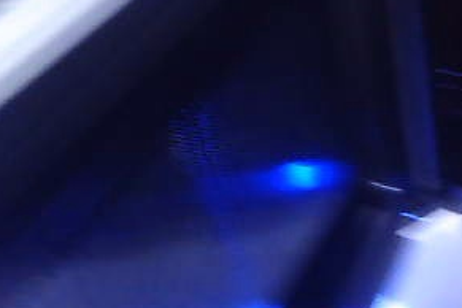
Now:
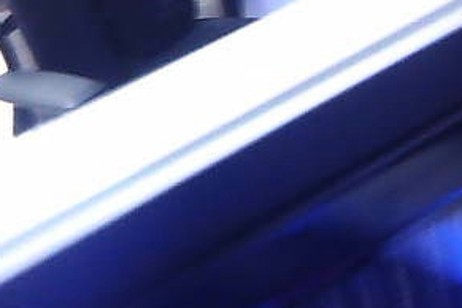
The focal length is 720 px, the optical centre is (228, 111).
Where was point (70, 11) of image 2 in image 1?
out of view
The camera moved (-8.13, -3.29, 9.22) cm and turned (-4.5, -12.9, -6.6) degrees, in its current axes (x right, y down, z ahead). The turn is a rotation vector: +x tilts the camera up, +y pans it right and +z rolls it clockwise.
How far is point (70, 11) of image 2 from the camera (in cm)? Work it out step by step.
In image 1: out of view, so can't triangulate
Depth ≈ 128.2 cm
